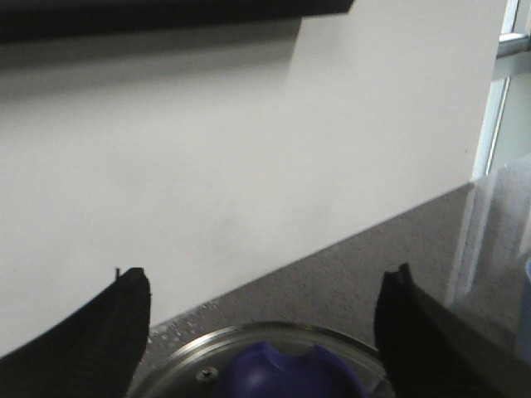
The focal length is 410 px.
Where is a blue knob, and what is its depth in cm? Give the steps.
Pixel: (294, 377)
Endpoints: (225, 369), (352, 369)
Size in the image = 352 − 225 = 127 px
Physical size ≈ 5.6 cm
Distance from the camera = focal length × physical size / size in the image = 410 × 5.6 / 127 = 18.1 cm
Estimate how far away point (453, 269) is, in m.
0.534
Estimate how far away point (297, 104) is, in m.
0.439
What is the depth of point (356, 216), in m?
0.569
